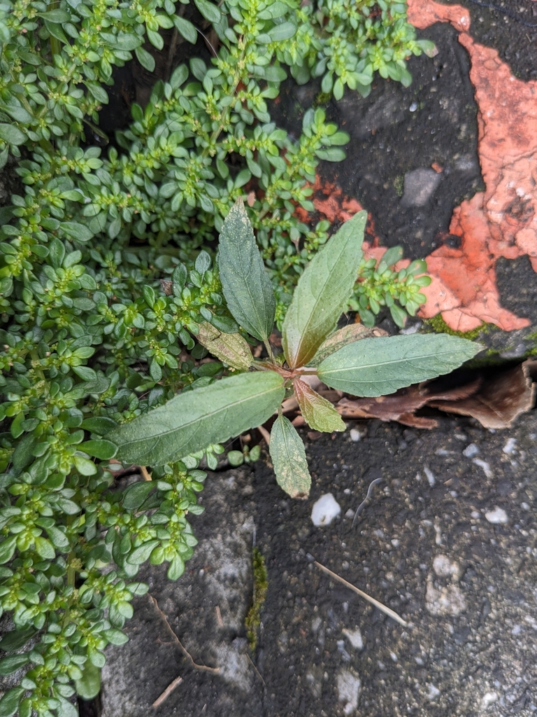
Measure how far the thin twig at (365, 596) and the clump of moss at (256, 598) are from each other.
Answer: 3.8 cm
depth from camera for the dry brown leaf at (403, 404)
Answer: 23.2 cm
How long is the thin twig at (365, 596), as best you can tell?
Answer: 3.6 cm
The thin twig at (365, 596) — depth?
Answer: 21.4 cm
